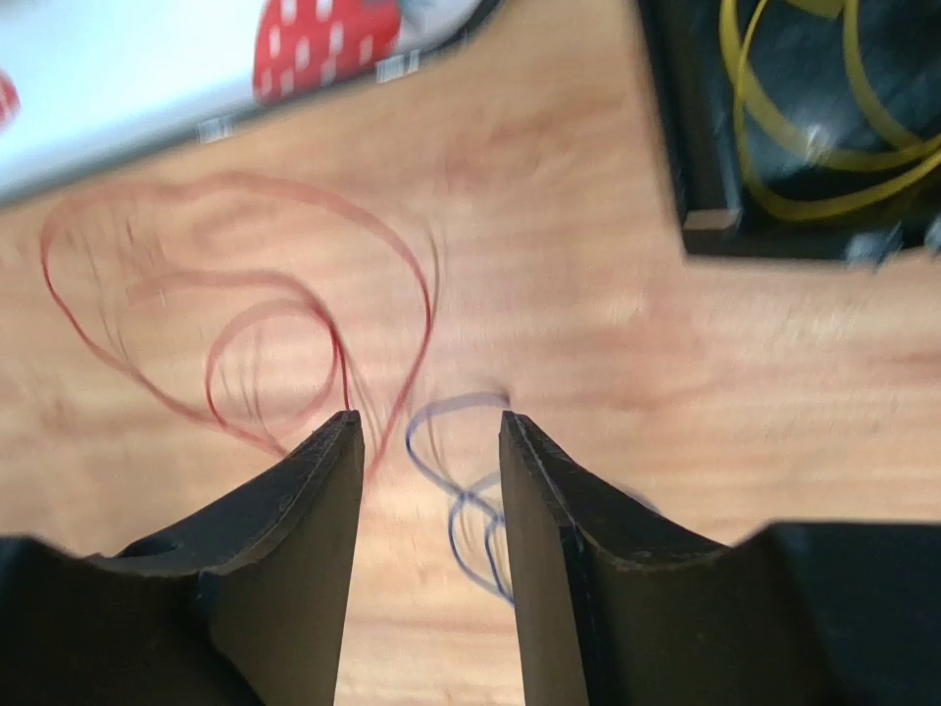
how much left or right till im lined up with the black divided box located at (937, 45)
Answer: Measured sideways from the fingers, the position of the black divided box is 6.6 inches right.
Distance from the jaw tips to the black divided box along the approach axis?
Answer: The black divided box lies ahead of the gripper tips, along the gripper axis, by 5.1 inches.
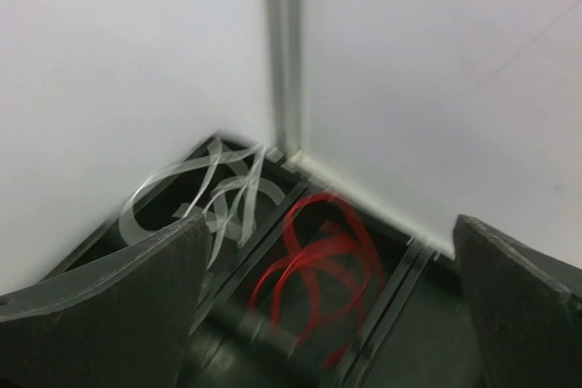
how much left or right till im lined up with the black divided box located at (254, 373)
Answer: Measured sideways from the fingers, the position of the black divided box located at (254, 373) is 2.7 inches left.
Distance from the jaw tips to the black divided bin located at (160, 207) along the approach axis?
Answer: The black divided bin located at (160, 207) lies ahead of the gripper tips, along the gripper axis, by 6.3 inches.
